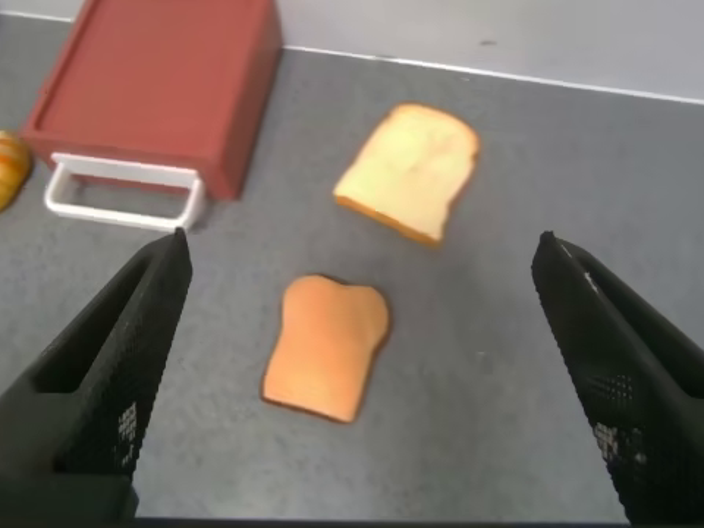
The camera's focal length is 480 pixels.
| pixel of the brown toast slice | (324, 348) |
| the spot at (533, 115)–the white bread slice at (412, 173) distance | 152 millimetres |
